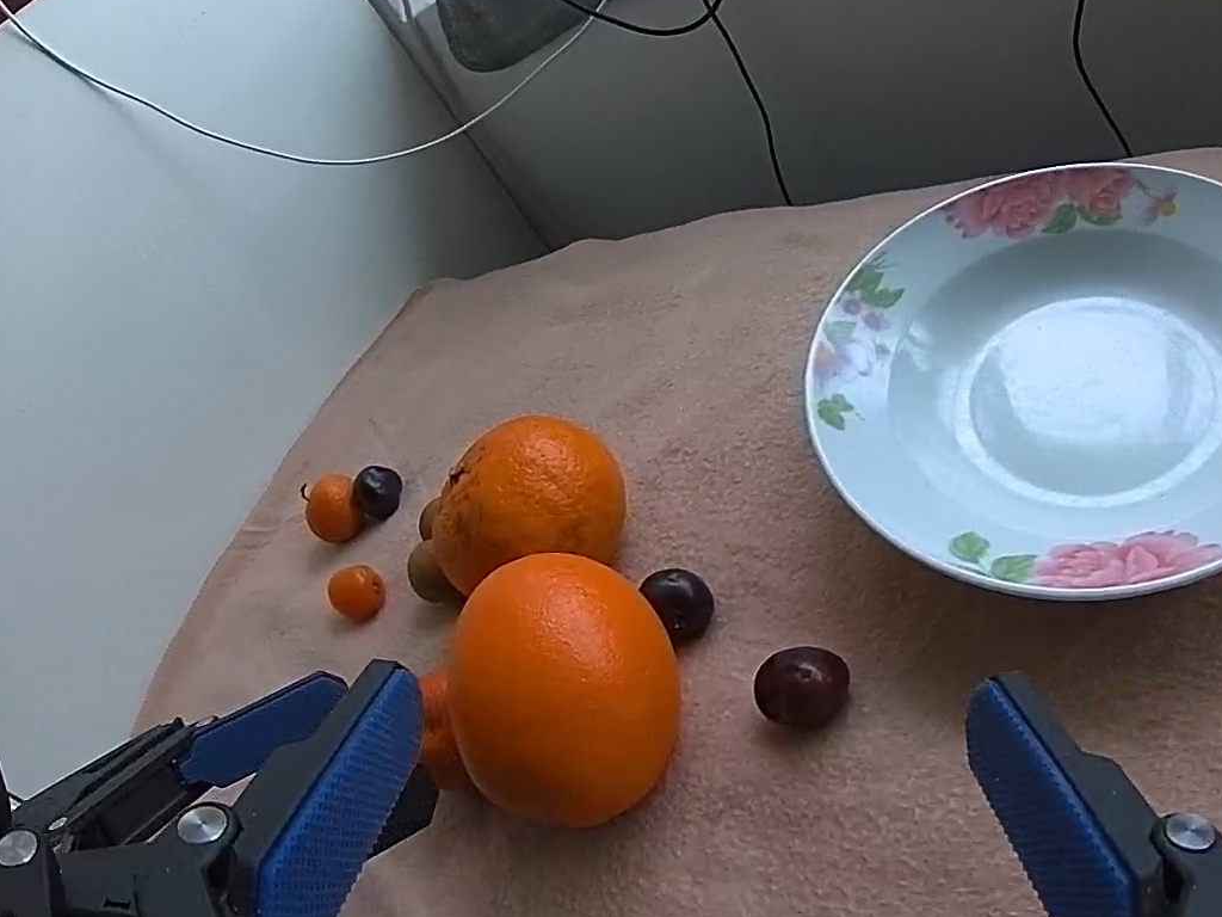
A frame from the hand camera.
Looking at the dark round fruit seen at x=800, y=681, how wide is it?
Somewhere near 24 millimetres.
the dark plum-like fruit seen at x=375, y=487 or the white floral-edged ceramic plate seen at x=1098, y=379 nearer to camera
It looks like the white floral-edged ceramic plate is nearer.
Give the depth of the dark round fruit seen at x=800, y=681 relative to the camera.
It's roughly 176 millimetres from the lens.
